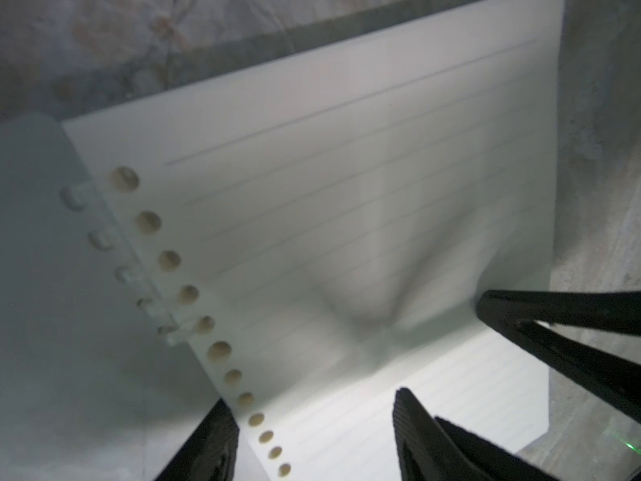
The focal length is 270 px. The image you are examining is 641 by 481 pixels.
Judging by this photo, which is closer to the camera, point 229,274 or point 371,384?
point 229,274

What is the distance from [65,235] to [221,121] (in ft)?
0.17

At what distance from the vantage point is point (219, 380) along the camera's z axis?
0.10 meters

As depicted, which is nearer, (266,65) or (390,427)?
(266,65)

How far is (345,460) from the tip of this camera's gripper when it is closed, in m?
0.06

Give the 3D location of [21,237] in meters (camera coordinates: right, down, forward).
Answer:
(-0.077, -0.001, 0.068)

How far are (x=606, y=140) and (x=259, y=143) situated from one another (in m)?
0.16

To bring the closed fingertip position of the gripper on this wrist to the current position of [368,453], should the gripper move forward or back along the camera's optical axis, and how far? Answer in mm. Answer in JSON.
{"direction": "forward", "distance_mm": 39}

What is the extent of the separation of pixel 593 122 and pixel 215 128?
158 millimetres

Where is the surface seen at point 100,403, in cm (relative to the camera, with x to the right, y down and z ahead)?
(-7.2, 5.0, 8.6)

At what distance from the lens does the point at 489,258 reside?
0.12 meters

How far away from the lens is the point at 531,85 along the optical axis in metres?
0.10

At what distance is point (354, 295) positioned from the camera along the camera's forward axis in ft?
0.34

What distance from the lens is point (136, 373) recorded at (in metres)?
0.09

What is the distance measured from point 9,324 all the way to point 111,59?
0.235ft

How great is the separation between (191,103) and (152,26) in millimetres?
17

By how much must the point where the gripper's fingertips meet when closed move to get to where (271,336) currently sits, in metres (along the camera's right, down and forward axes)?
(-0.017, -0.018, 0.004)

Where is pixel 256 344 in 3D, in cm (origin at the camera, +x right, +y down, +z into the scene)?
(-2.3, 3.6, 9.8)

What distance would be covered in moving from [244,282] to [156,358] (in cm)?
3.7

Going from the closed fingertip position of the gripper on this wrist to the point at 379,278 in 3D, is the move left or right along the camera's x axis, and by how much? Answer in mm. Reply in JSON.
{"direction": "right", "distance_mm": 24}

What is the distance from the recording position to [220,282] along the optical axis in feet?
0.29

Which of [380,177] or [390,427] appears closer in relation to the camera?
[380,177]

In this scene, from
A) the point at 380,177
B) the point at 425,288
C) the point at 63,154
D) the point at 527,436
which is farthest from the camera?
the point at 527,436

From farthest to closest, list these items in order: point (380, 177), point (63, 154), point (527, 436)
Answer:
1. point (527, 436)
2. point (380, 177)
3. point (63, 154)

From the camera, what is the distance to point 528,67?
9.9 cm

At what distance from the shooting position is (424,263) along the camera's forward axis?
0.363 feet

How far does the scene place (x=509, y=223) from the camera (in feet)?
0.39
